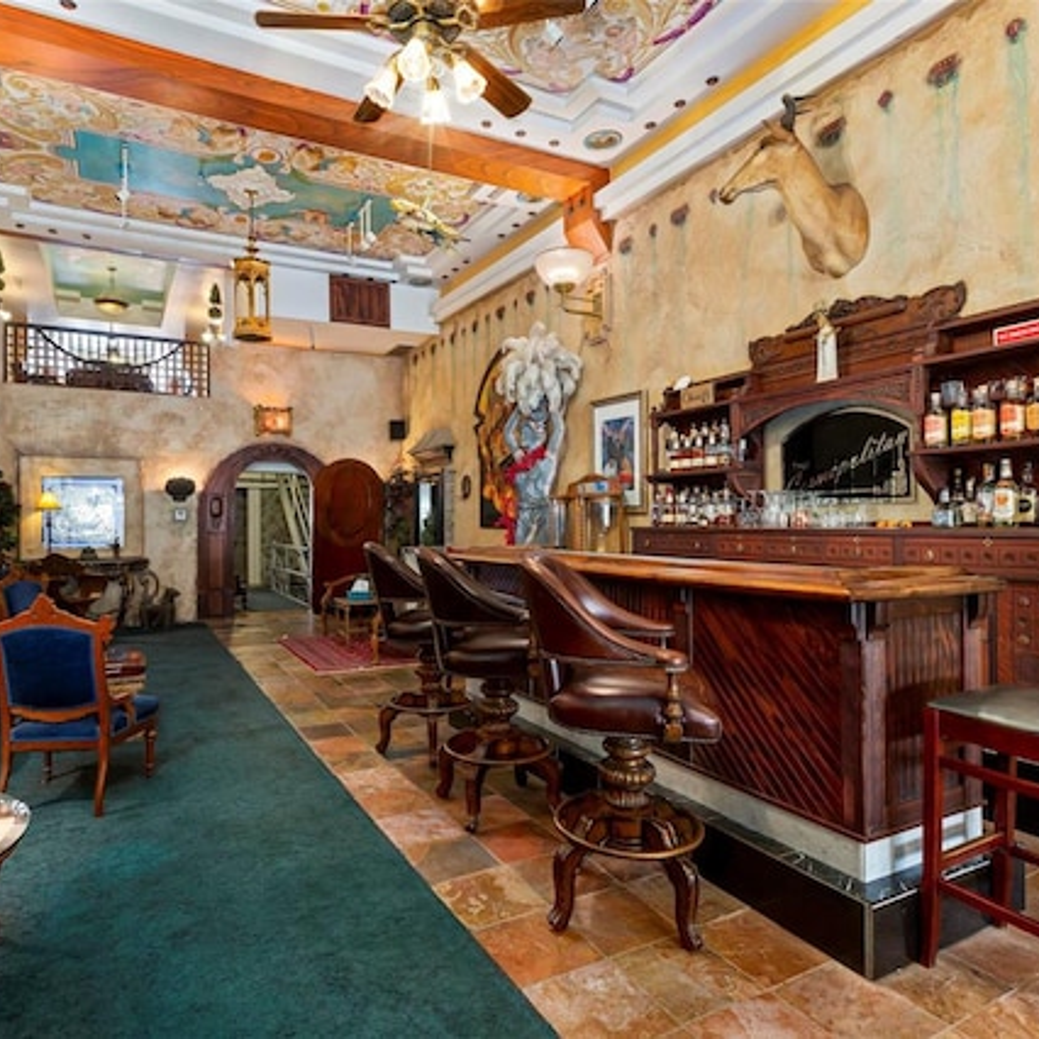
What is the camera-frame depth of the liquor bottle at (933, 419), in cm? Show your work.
Edge pixels: (935, 391), (935, 448)
Physical span across the view ≈ 28.4 cm
Span in the image = 448 − 391 = 57 px
Focal length ≈ 700 px
Distance from the camera = focal length × physical span / span in the image = 700 × 28.4 / 57 = 348.8 cm
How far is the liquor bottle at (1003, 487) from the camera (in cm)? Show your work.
Edge pixels: (1006, 457), (1004, 525)
Physical span across the view ≈ 31.3 cm
Span in the image = √((1006 − 1004)² + (525 − 457)²) = 68 px
Distance from the camera = focal length × physical span / span in the image = 700 × 31.3 / 68 = 322.2 cm
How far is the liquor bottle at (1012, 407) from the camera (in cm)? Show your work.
Edge pixels: (1013, 376), (1011, 438)
Physical span across the view ≈ 28.6 cm
Span in the image = √((1013 − 1011)² + (438 − 376)²) = 62 px
Distance from the camera = focal length × physical span / span in the image = 700 × 28.6 / 62 = 322.9 cm
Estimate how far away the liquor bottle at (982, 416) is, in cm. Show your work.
Edge pixels: (982, 383), (984, 441)
Physical span across the view ≈ 27.7 cm
Span in the image = √((984 − 982)² + (441 − 383)²) = 58 px
Distance from the camera = focal length × physical span / span in the image = 700 × 27.7 / 58 = 334.3 cm
